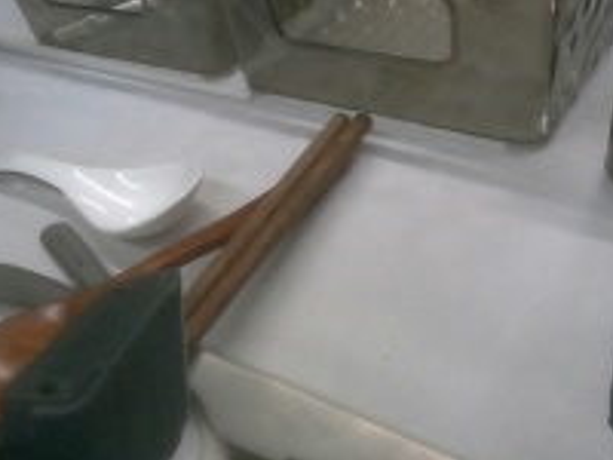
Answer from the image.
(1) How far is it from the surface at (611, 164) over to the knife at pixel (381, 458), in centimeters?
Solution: 14 centimeters.
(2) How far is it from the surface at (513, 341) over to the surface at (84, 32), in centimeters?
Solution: 30 centimeters.
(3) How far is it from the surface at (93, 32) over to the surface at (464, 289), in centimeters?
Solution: 27 centimeters.
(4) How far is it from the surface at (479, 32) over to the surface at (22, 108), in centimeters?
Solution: 25 centimeters.
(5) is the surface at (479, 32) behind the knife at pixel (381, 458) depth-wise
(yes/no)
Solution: Yes.
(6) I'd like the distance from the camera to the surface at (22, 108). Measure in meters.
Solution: 0.36 meters.
